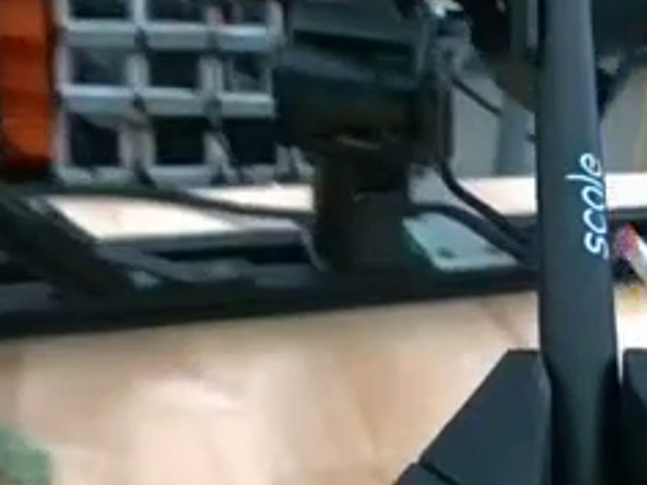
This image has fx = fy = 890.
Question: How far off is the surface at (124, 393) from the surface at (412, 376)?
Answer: 12.9cm or so.

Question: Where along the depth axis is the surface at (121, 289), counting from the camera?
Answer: Maybe 45.4cm.

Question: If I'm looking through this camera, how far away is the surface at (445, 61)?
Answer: Its depth is about 44.4cm.

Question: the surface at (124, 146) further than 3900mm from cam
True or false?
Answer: false

